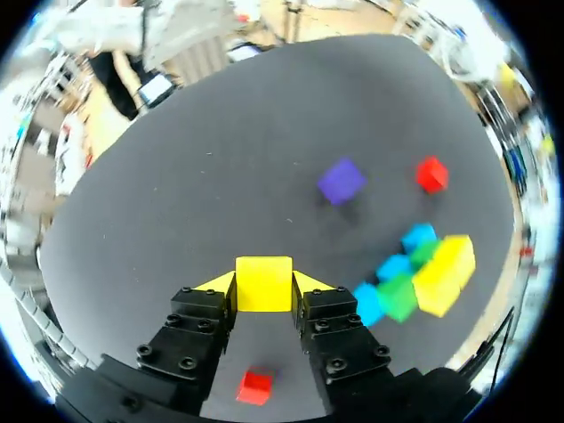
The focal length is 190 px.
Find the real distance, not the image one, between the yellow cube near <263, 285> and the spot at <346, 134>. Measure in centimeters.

18 centimetres

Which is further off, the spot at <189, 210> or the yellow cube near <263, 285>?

the spot at <189, 210>

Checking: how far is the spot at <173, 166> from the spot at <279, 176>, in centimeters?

12 centimetres

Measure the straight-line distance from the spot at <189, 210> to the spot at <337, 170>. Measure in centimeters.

15 centimetres

